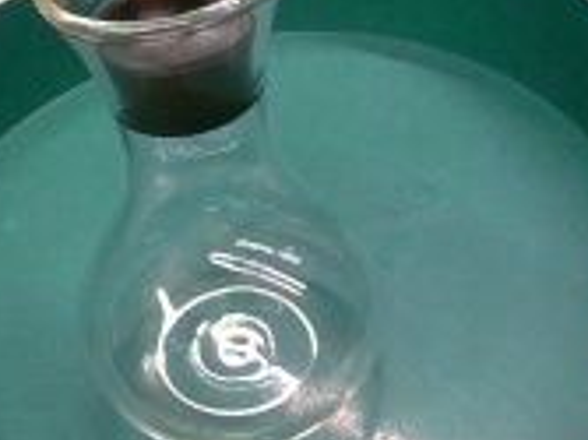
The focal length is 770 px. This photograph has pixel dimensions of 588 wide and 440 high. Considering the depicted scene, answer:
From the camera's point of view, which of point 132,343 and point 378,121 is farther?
point 378,121

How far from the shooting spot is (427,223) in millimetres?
289

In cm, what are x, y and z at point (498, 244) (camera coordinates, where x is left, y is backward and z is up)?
(-6.9, -28.0, -0.8)

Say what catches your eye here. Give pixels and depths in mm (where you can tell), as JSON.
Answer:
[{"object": "basin", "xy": [533, 75], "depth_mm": 320}, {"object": "clear glass flask", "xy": [230, 269]}]

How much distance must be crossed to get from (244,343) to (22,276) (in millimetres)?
123

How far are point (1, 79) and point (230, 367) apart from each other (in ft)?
0.643

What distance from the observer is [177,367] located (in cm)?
20.3

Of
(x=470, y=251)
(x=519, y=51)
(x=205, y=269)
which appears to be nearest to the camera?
(x=205, y=269)

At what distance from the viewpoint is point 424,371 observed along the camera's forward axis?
0.824ft

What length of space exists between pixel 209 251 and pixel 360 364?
6.4cm

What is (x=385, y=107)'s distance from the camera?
1.096 feet

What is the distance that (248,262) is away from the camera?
192 mm

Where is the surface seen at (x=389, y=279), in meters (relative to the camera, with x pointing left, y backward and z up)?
(-0.032, -0.274, -0.020)

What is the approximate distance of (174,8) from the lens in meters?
0.146

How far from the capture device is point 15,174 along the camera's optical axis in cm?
32.3

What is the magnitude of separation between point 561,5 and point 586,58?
0.021m

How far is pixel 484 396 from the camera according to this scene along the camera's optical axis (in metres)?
0.244

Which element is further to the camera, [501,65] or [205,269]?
[501,65]
